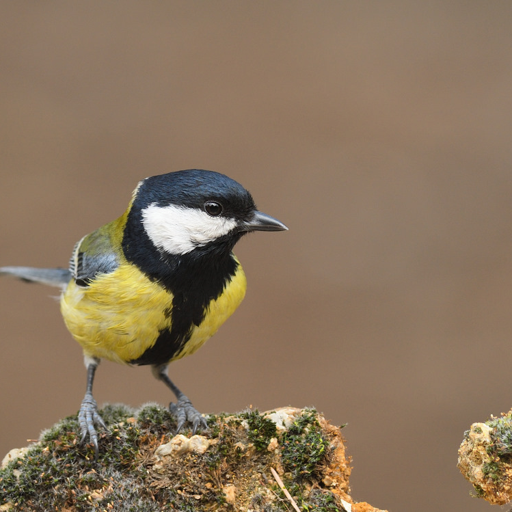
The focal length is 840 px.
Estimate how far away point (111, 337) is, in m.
0.21
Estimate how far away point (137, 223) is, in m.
0.21
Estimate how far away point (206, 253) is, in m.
0.21
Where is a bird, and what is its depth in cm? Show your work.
Position in the image: (154, 279)
Endpoints: (81, 439), (228, 179)
Size in pixels = sqrt((228 - 81)^2 + (439 - 179)^2) = 299 px
Actual size ≈ 7.5 cm
Depth = focal length * actual size / size in pixels = 840 * 7.5 / 299 = 21.1 cm
